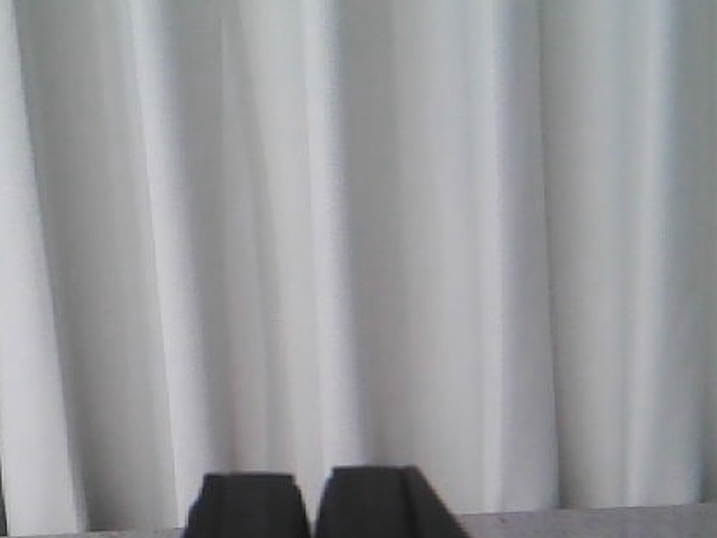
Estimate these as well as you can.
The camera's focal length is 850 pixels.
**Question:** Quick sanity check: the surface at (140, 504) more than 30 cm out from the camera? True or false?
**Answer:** true

